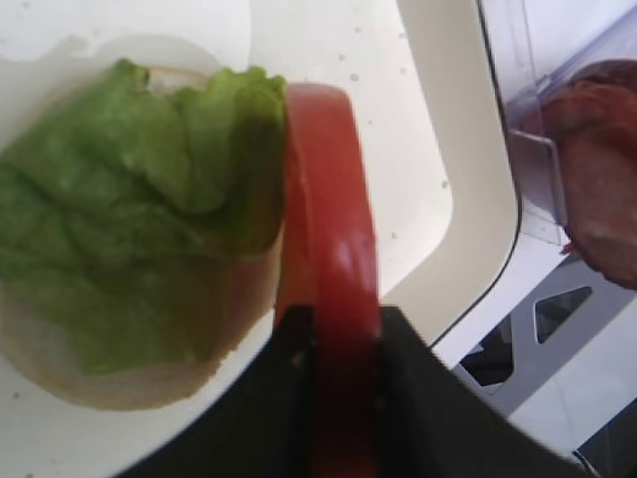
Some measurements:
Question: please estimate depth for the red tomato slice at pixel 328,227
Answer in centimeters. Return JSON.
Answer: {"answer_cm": 10.0}

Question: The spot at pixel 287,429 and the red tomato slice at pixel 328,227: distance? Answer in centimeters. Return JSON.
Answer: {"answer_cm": 3.5}

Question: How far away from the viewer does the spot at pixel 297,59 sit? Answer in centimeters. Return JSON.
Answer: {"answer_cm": 16.6}

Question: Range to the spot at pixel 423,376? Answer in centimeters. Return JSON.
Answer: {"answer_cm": 8.8}

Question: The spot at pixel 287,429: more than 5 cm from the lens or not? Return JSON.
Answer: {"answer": true}

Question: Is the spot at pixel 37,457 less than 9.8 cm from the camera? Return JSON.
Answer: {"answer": false}

